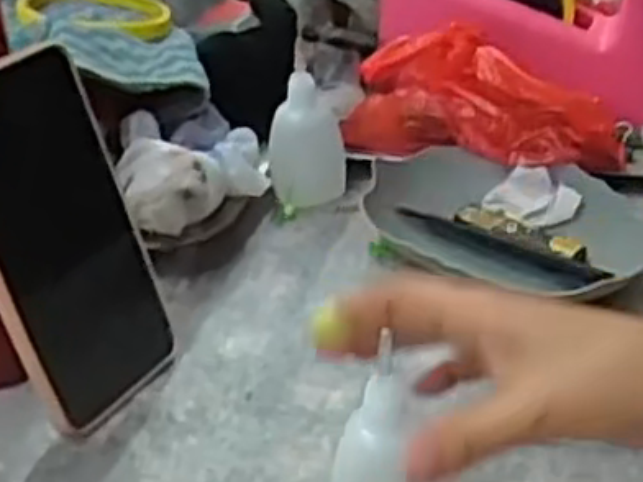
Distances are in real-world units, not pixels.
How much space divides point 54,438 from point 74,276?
6.75 inches

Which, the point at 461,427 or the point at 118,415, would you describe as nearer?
the point at 461,427

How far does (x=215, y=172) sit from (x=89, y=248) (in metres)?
0.09

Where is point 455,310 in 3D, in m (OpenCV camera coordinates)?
(0.049, 0.025, 0.380)

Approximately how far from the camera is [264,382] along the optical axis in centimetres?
50.6

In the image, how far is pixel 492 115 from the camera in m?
0.60

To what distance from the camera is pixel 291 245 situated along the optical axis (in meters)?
0.60

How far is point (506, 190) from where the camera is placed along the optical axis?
604 millimetres

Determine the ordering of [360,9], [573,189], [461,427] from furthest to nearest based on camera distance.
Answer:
[360,9]
[573,189]
[461,427]

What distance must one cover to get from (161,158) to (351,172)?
0.13 m

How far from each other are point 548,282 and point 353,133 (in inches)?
7.03

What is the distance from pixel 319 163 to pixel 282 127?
0.106ft

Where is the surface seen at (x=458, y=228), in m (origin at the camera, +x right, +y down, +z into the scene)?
(0.077, -0.007, 0.580)

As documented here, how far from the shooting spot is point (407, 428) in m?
0.39

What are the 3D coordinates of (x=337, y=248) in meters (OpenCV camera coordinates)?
(0.009, 0.004, 0.596)

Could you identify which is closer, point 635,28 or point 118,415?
point 118,415

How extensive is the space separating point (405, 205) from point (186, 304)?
13.8 cm

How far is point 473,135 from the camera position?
2.008 ft

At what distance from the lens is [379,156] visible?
25.24 inches

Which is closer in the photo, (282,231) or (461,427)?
(461,427)

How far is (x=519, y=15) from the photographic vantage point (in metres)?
0.67

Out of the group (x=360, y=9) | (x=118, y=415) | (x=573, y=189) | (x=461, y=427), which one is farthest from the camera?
(x=360, y=9)

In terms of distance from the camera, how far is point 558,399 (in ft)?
1.15
